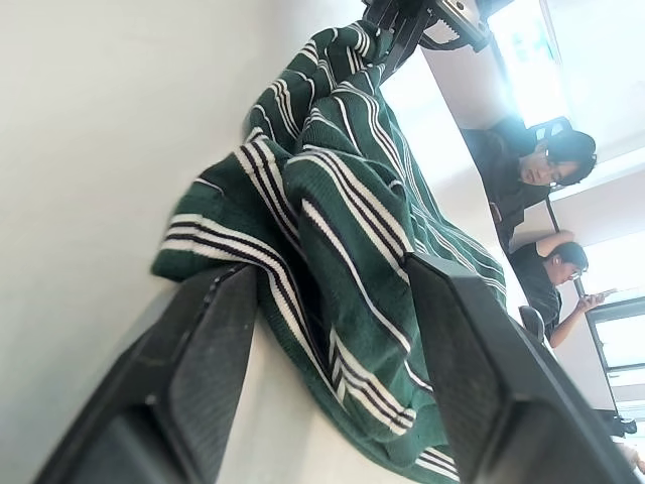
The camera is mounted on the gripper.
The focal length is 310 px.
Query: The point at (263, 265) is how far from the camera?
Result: Depth: 0.094 meters.
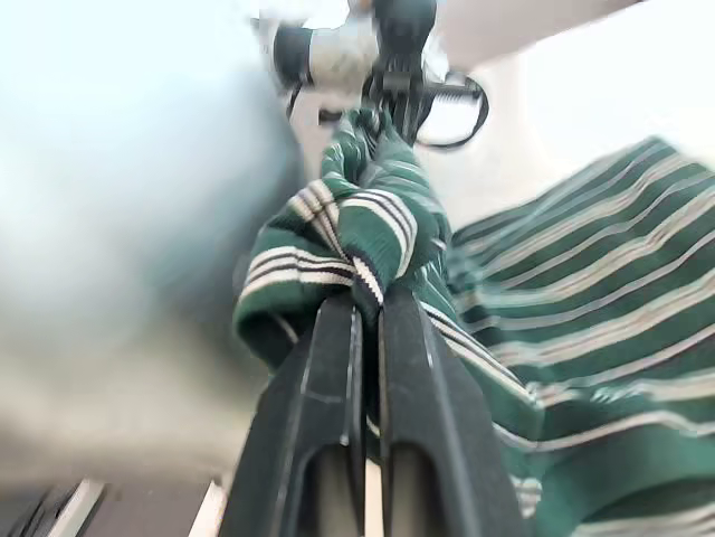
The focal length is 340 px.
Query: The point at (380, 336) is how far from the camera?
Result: Depth: 0.068 meters.
